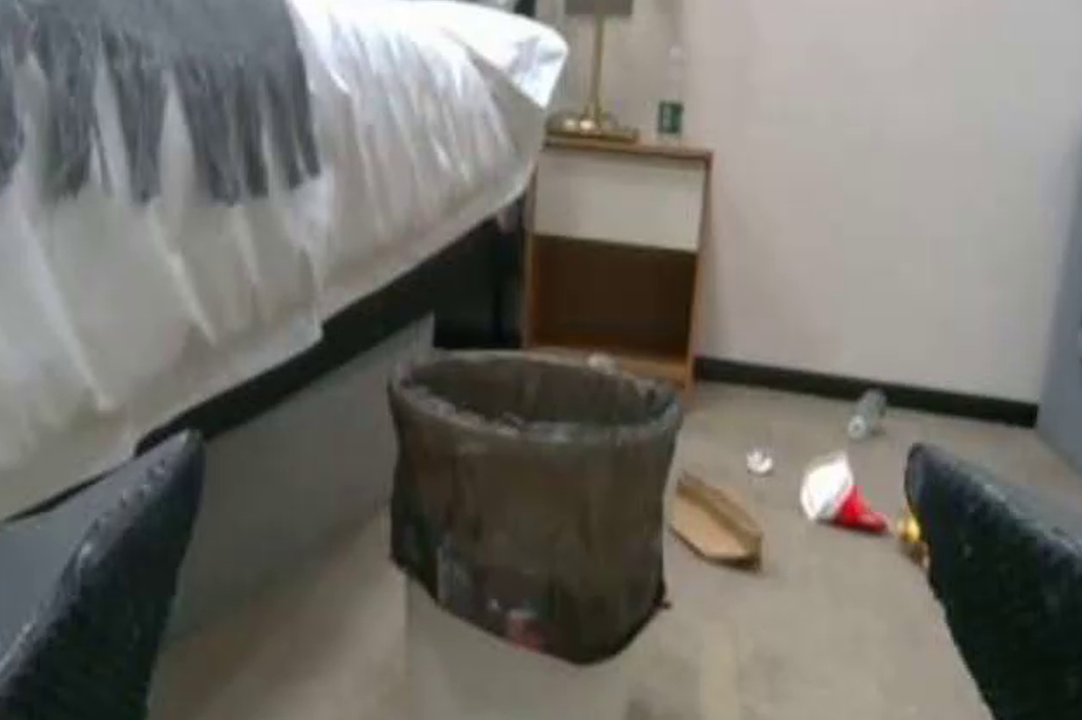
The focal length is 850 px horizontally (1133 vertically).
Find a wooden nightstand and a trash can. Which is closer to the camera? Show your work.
Wooden nightstand: pixel (620, 212), depth ≈ 176.4 cm
Trash can: pixel (534, 457), depth ≈ 61.0 cm
Comparison: 61.0 < 176.4
Closer to the camera: trash can
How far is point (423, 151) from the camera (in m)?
1.167
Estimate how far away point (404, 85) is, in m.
1.097
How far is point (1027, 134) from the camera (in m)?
1.802
